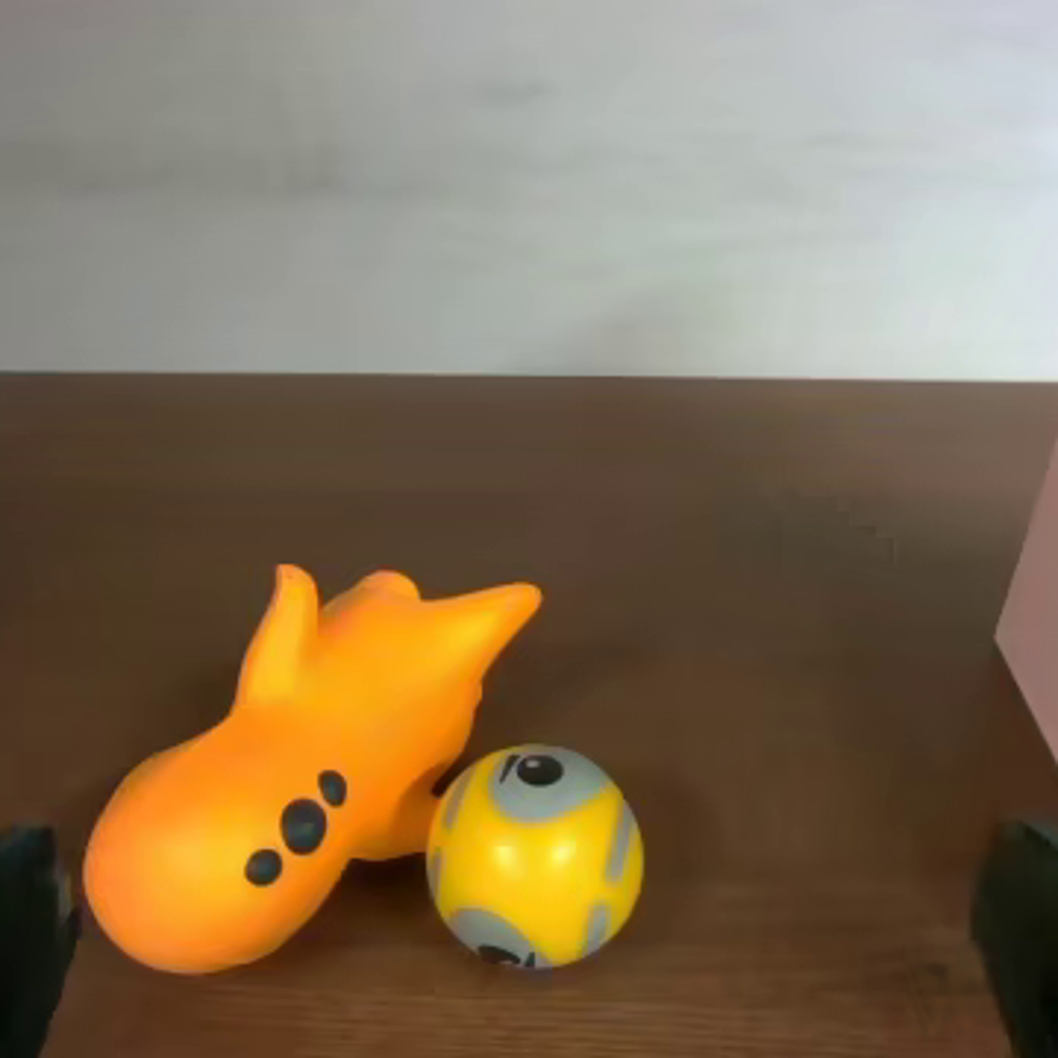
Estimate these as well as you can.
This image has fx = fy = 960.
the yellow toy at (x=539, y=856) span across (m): 0.057
